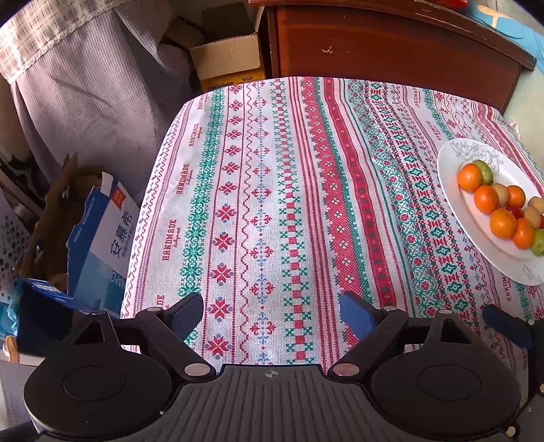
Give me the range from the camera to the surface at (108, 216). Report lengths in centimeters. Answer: 39.0 cm
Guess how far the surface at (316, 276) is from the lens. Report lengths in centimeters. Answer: 19.6 cm
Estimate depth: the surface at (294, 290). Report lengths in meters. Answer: 0.191 m
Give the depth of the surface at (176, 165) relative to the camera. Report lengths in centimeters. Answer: 26.8 cm
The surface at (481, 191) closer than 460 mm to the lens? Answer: yes
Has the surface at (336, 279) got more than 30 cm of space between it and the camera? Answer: no
